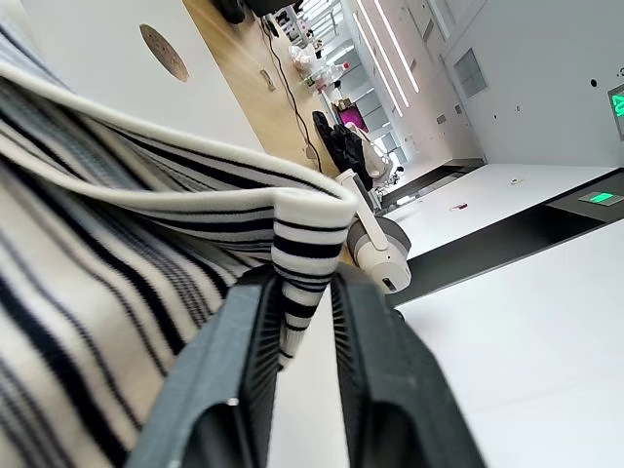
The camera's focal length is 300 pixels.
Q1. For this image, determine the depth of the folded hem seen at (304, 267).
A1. roughly 8.0 cm

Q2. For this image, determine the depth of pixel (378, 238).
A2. roughly 53.3 cm

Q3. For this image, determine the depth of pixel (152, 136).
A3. roughly 9.0 cm

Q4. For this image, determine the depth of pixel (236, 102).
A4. roughly 37.0 cm

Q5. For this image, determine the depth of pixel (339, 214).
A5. roughly 7.4 cm

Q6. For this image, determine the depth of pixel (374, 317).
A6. roughly 6.5 cm

